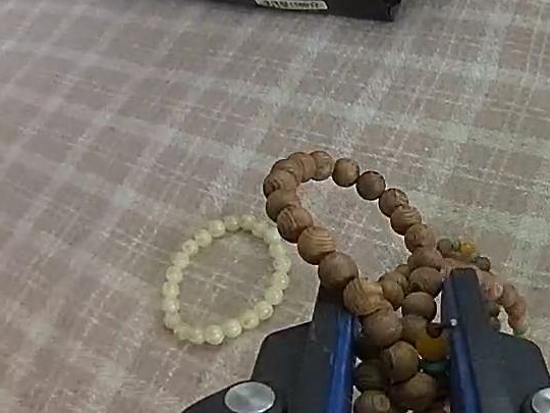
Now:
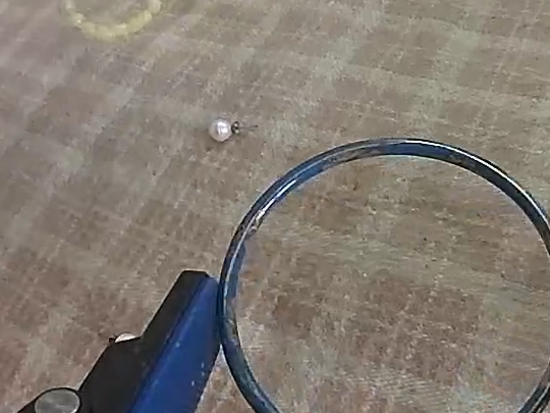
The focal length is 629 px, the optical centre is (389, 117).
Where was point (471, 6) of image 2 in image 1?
[508, 272]
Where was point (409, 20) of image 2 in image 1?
hidden
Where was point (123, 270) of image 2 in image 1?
out of view
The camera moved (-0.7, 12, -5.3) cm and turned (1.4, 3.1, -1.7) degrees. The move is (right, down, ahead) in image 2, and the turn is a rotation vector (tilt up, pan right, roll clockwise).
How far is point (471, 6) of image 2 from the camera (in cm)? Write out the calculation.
Match in image 1: (508, 272)
Lens distortion: too large to triangulate
Depth by eye ~ 29.2 cm
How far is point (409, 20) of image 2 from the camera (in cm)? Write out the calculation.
Match in image 1: hidden, so can't triangulate
Depth by eye ~ 28.8 cm
